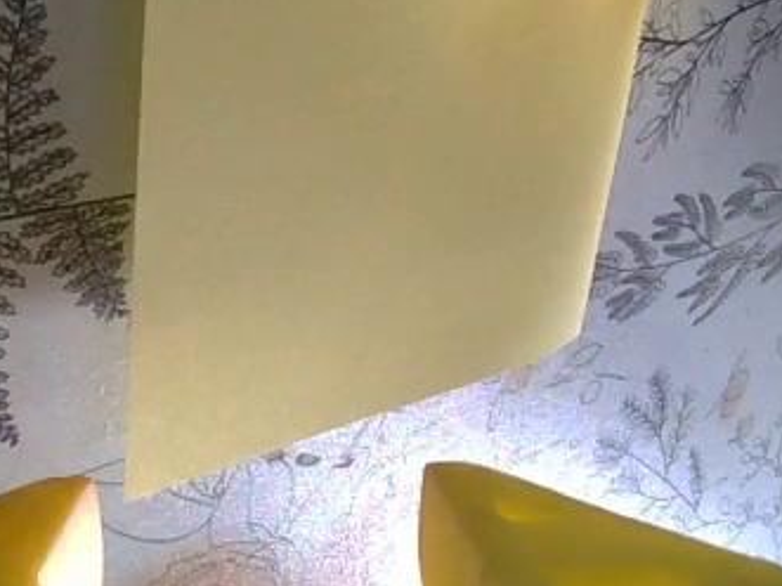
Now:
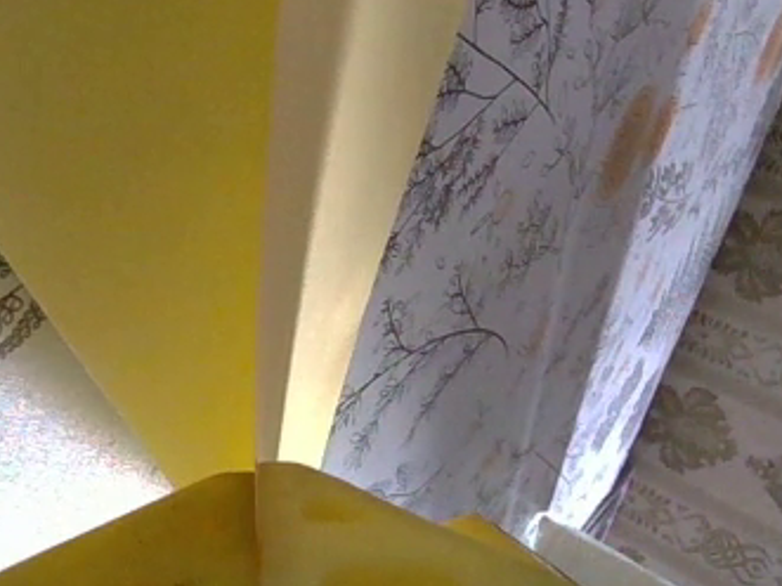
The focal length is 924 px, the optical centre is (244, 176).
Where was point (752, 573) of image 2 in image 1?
out of view
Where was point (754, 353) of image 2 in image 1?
out of view
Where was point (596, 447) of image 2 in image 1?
out of view
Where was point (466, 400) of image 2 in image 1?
out of view
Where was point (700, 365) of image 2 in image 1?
out of view
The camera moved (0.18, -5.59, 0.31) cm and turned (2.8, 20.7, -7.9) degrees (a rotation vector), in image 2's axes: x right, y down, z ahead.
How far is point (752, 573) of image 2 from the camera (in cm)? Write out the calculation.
Same point in image 1: out of view, so can't triangulate
Depth by eye ≈ 65.2 cm
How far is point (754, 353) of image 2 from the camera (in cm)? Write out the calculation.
Same point in image 1: out of view, so can't triangulate
Depth by eye ≈ 64.2 cm
